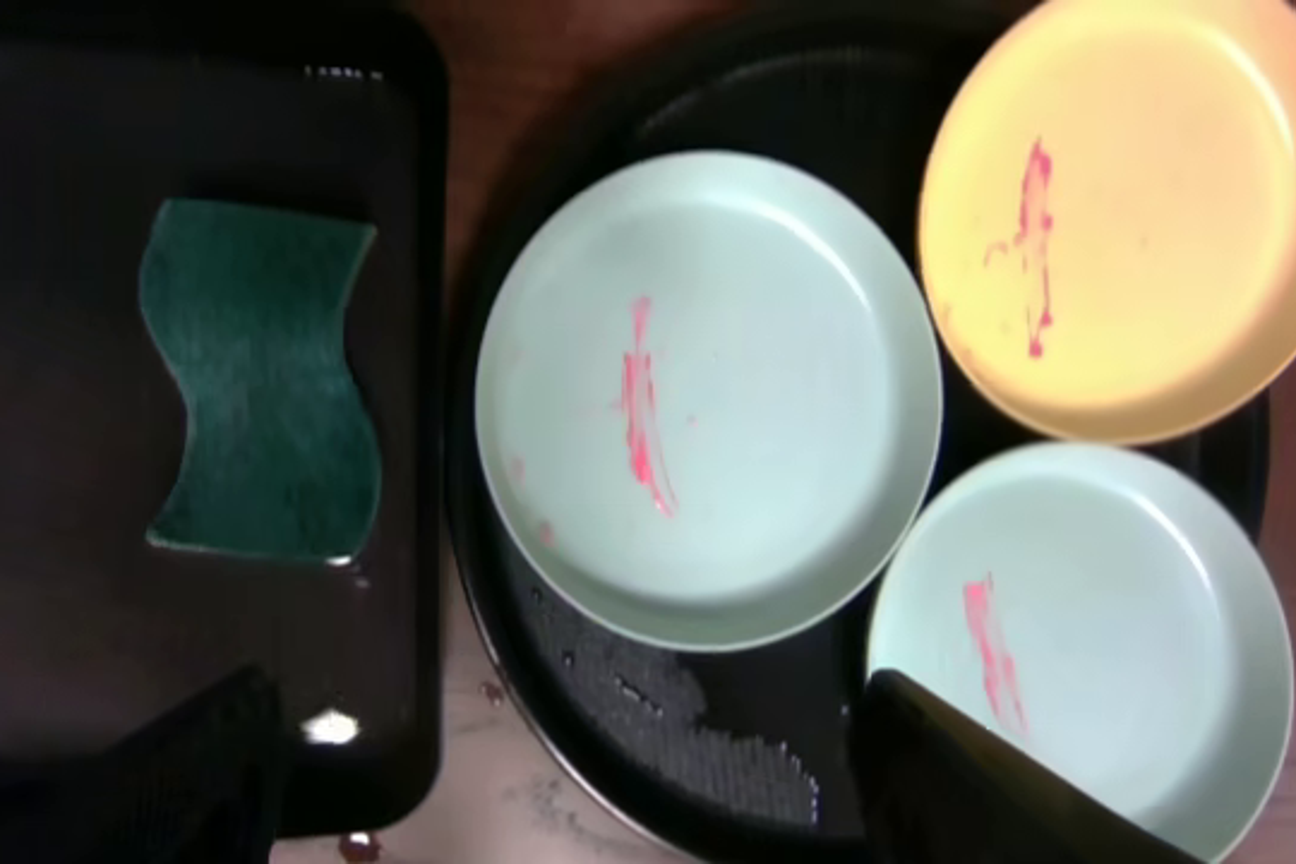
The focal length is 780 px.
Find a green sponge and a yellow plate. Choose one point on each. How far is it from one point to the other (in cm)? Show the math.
Green sponge: pixel (253, 267), depth ≈ 25.0 cm
Yellow plate: pixel (1126, 193), depth ≈ 32.6 cm
Gap across the image ≈ 34.1 cm
Depth gap = 32.6 − 25.0 = 7.6 cm
Distance = √(gap across the image² + depth gap²) = √(34.1² + 7.6²) = 34.9 cm
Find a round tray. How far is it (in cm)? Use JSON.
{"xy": [699, 735], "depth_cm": 31.5}
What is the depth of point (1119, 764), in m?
0.346
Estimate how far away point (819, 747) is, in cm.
32.3
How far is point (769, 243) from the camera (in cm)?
30.9
